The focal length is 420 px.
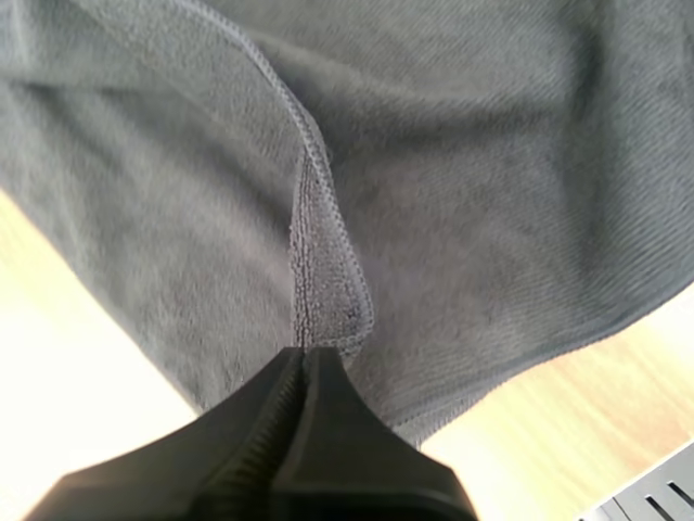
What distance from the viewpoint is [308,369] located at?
119mm

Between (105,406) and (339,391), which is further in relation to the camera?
(105,406)

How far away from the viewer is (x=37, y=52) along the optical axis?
19.6cm

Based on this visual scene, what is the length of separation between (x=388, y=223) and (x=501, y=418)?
0.10 metres

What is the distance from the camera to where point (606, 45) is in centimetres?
19.0

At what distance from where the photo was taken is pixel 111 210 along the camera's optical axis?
7.68 inches

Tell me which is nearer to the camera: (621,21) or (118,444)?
(621,21)

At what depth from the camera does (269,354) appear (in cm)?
19.1

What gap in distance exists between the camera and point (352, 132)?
7.96 inches

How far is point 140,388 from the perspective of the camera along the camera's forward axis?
0.668 feet

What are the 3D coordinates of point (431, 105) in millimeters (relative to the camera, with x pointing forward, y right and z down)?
(197, 36, -71)

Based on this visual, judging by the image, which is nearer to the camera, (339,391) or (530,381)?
(339,391)

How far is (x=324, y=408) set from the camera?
0.293 feet

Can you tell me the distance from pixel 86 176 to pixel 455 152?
173mm

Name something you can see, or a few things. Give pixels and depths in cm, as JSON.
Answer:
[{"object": "towel", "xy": [489, 195], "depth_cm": 20.1}]

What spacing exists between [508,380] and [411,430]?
54mm

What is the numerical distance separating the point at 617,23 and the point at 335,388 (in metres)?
0.20

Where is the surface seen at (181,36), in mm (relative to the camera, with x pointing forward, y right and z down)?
(202, -84, -107)
